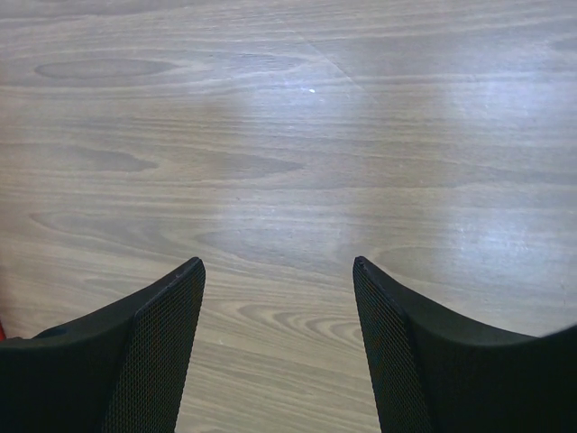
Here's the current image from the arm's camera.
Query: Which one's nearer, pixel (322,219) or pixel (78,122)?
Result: pixel (322,219)
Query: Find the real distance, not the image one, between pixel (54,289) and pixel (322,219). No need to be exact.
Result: around 34 centimeters
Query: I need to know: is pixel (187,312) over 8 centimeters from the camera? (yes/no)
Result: yes
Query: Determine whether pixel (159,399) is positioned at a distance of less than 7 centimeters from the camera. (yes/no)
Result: no
